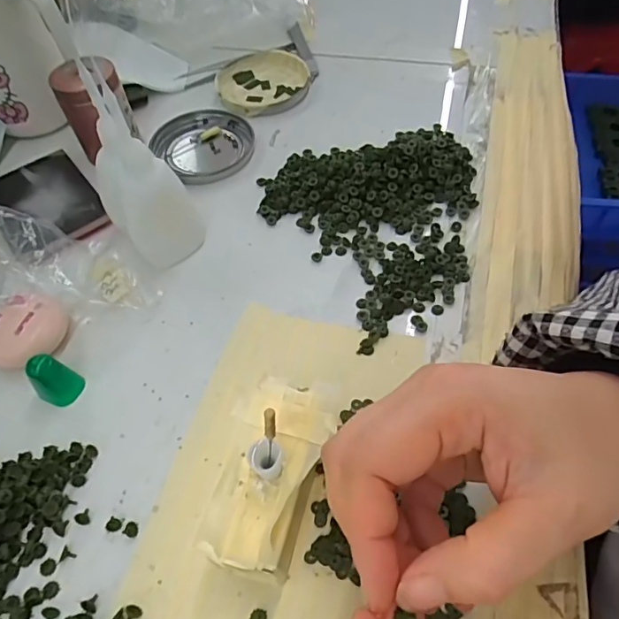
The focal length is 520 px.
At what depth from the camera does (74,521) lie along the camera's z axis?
0.248 m

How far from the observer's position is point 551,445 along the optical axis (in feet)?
0.530

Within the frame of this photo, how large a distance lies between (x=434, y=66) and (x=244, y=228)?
0.802ft

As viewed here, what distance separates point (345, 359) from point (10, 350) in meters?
0.187

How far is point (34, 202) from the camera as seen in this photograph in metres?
0.376

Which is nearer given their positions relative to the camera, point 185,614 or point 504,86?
point 185,614

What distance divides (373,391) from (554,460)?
124 mm

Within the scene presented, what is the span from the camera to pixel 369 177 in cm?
35.4

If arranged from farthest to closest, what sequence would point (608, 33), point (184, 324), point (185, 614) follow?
1. point (608, 33)
2. point (184, 324)
3. point (185, 614)

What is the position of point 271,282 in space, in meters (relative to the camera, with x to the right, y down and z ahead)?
(-0.024, -0.017, 0.326)

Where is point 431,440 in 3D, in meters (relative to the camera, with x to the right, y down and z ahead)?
(0.039, 0.042, 0.164)

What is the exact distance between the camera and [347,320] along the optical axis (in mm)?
307

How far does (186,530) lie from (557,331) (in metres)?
0.190

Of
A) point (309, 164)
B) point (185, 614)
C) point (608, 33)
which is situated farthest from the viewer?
point (608, 33)

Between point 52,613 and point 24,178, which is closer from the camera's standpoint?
point 52,613

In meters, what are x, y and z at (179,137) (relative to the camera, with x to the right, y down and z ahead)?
(-0.104, -0.138, 0.421)

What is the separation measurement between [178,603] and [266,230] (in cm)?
22.7

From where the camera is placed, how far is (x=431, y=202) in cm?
35.6

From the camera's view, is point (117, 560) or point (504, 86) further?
point (504, 86)

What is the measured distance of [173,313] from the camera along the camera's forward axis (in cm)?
31.6

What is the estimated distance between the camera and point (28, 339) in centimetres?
29.0

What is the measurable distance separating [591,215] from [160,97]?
0.661 meters

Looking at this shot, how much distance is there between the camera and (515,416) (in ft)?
0.532
